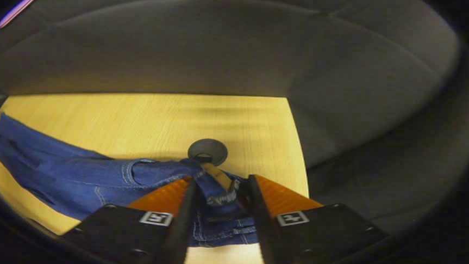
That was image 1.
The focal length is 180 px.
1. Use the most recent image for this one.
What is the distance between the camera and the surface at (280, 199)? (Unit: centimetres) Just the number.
9.9
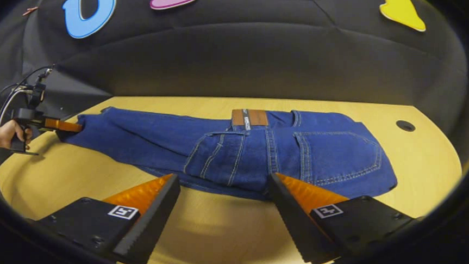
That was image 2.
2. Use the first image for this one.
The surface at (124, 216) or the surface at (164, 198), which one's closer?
surface at (124, 216)
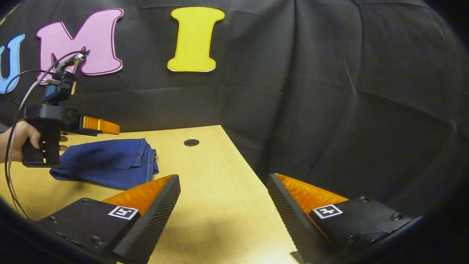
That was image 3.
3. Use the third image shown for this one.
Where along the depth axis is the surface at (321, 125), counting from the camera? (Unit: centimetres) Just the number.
53.7
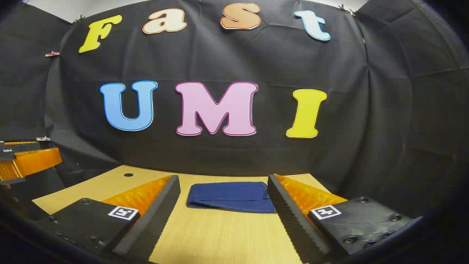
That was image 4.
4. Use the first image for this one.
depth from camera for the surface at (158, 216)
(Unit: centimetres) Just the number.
7.3
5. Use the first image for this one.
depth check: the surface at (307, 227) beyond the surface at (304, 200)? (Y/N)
N
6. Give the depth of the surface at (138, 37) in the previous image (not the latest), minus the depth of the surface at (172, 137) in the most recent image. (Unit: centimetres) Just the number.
-26.7
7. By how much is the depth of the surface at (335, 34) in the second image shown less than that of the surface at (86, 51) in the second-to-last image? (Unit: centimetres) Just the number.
8.4
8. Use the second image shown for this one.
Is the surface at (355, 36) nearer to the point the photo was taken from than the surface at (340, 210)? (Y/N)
N
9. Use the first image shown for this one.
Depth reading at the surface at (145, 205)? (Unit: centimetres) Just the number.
8.7
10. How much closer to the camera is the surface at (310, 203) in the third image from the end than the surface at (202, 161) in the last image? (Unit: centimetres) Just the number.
61.6
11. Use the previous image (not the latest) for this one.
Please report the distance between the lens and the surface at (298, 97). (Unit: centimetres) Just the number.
59.0
